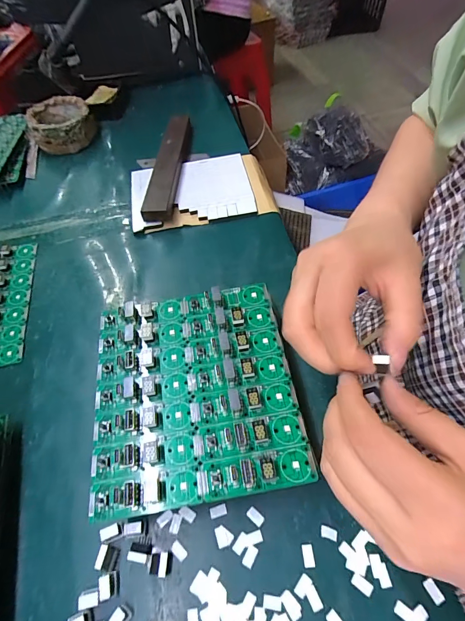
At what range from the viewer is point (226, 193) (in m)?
0.400

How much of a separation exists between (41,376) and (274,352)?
0.205 metres

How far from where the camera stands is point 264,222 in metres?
0.384

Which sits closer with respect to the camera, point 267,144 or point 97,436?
point 97,436

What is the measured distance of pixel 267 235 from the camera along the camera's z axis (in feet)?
1.225

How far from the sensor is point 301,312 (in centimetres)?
18.8

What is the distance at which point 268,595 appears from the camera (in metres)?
0.207

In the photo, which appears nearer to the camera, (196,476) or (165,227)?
(196,476)

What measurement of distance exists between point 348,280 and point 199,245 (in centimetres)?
22.7

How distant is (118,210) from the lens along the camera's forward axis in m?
0.409

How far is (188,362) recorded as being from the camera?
0.250m

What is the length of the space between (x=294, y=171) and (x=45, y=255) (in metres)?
0.938

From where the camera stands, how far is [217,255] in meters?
0.360

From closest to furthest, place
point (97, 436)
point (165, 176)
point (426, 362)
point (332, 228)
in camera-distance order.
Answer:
1. point (426, 362)
2. point (97, 436)
3. point (165, 176)
4. point (332, 228)

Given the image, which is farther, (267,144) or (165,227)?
(267,144)

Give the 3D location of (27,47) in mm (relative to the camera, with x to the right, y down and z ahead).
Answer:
(-348, -445, 576)

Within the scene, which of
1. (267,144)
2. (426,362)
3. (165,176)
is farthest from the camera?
(267,144)

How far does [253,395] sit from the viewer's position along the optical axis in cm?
22.3

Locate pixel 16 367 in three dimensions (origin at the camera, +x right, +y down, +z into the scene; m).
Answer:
(-0.194, 0.051, 0.305)

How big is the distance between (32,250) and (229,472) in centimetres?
32.1

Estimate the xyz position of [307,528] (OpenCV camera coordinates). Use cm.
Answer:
(4.9, 14.3, 22.4)

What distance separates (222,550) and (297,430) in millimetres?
92

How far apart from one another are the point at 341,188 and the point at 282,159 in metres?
0.218
